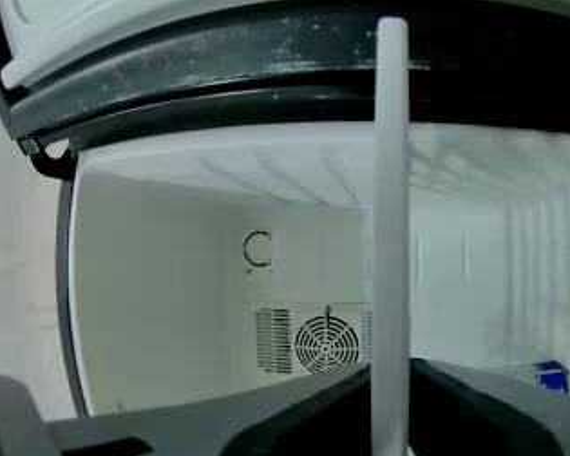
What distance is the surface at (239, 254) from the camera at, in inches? 15.2 in
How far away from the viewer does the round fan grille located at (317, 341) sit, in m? 0.337 m
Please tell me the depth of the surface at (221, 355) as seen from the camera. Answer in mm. 362 mm
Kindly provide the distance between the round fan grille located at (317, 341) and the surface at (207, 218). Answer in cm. 20.0 cm
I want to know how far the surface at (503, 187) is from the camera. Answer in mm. 174 mm
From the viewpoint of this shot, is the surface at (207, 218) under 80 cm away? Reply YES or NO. YES
